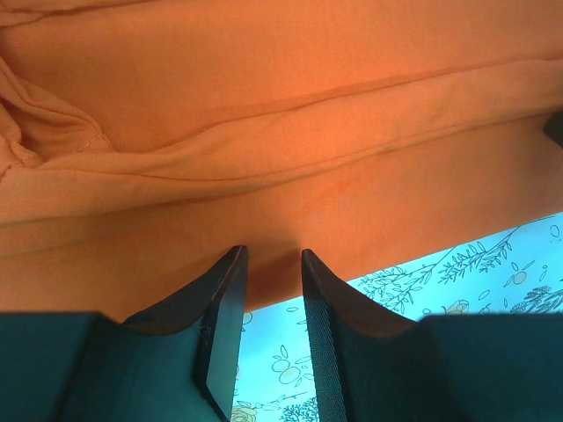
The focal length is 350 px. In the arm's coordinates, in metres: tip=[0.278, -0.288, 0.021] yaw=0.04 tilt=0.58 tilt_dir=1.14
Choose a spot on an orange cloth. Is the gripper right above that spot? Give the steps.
Orange cloth: at (364, 132)
Spot straight below the gripper: (269, 252)
Gap right in the image ≈ 0.037 m
Gap up in the image ≈ 0.052 m
Image right, in the arm's axes = (cos(yaw), sin(yaw)) = (cos(0.04), sin(0.04)) = (0.999, 0.040)
Image up, in the arm's axes = (-sin(yaw), cos(yaw)) = (-0.040, 0.999)
Move = gap right · image right + gap up · image up = 0.037 · (0.999, 0.040) + 0.052 · (-0.040, 0.999) = (0.035, 0.053) m
Goal = tip + move = (0.278, -0.288) + (0.035, 0.053) = (0.313, -0.235) m
Distance to move = √(0.035² + 0.053²) = 0.064 m
Lined up (within 0.02 m)? 0.064 ≥ 0.02, so no
